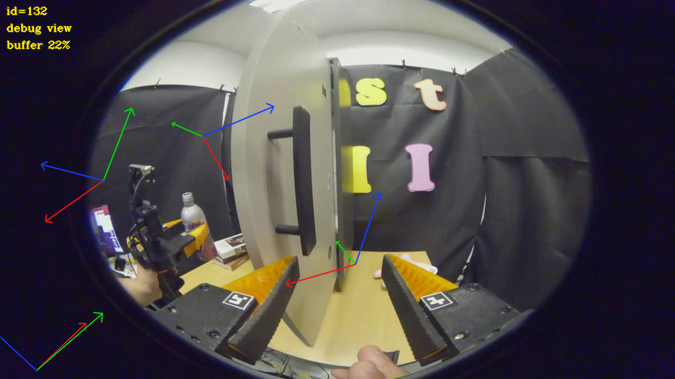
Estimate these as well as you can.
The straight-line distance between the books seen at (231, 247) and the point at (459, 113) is 143 cm.
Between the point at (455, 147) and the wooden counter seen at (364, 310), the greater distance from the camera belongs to the point at (455, 147).
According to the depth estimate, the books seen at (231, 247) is 56 cm from the camera.
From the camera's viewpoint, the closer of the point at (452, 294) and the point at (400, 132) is the point at (452, 294).
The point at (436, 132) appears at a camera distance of 79 cm.
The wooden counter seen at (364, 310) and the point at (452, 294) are 56 cm apart.
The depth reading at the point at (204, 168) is 89 cm.
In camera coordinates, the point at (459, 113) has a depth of 72 cm.
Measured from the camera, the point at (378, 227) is 93 cm away.
